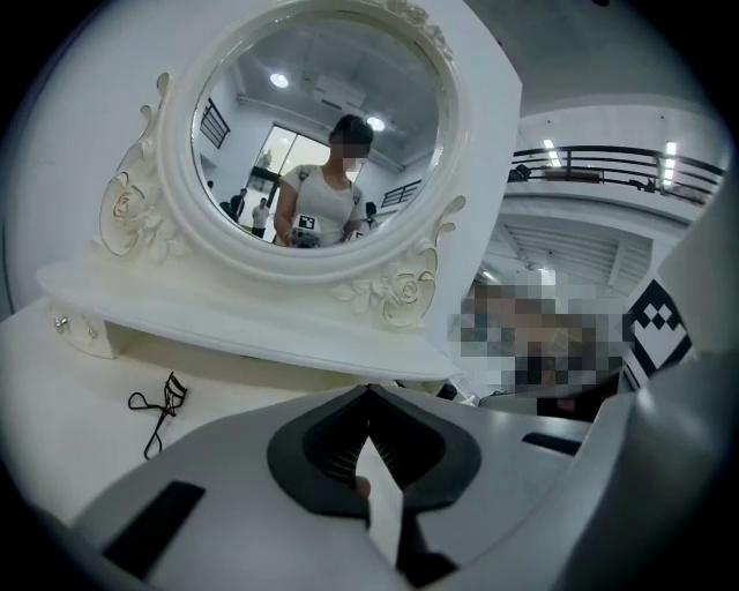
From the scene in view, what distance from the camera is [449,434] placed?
50mm

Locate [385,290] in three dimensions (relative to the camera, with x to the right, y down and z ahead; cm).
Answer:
(3.3, -1.3, 32.5)

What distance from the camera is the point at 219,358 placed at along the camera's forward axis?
220mm

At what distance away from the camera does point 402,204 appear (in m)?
0.293

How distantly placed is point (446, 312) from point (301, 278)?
0.386m

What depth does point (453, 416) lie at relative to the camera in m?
0.062

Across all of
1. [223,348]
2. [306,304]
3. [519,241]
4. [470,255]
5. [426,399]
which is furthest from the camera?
[519,241]

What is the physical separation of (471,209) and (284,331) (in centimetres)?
47.7

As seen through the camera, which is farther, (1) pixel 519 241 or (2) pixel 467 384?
(1) pixel 519 241

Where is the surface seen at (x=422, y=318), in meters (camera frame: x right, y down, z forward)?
(0.123, 0.047, 0.379)

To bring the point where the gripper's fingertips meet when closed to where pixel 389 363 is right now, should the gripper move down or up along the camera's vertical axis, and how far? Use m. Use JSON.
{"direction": "down", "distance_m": 0.044}

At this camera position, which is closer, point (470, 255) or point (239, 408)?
point (239, 408)

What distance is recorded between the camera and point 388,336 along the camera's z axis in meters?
0.347

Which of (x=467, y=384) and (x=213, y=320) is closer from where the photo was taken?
(x=213, y=320)

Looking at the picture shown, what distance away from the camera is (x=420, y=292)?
1.169 feet

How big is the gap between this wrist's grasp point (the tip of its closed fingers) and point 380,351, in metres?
0.167

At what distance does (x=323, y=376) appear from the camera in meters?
0.294

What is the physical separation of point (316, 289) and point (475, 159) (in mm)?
453

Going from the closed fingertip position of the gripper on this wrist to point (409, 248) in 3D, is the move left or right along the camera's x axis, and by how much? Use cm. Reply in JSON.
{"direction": "right", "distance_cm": 6.9}

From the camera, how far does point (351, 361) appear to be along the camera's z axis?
21.4 cm

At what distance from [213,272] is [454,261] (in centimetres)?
48.2

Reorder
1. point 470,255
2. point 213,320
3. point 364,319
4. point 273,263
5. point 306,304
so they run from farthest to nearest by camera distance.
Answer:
1. point 470,255
2. point 364,319
3. point 306,304
4. point 273,263
5. point 213,320

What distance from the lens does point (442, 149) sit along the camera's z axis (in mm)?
276

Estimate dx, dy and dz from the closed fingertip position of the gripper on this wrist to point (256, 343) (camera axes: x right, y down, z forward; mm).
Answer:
(-130, -2, 62)

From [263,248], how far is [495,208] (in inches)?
23.82

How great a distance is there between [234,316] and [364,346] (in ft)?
0.632

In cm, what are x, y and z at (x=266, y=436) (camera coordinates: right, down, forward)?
(-3.6, 5.0, 4.7)
